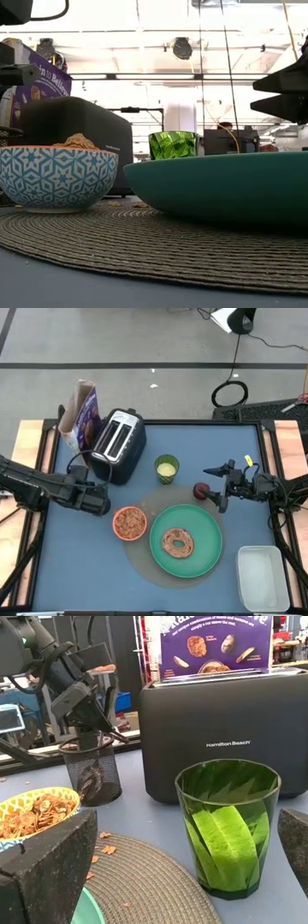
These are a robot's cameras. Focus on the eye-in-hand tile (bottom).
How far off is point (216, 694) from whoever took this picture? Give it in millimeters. Maybe 334 mm.
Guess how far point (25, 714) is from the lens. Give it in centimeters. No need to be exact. 251 cm, roughly.
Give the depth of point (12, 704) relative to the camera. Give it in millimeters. The depth is 2431 mm.
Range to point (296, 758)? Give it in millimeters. Looks like 352 mm.
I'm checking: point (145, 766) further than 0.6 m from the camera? No.
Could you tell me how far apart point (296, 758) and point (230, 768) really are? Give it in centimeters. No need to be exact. Close to 13 cm.
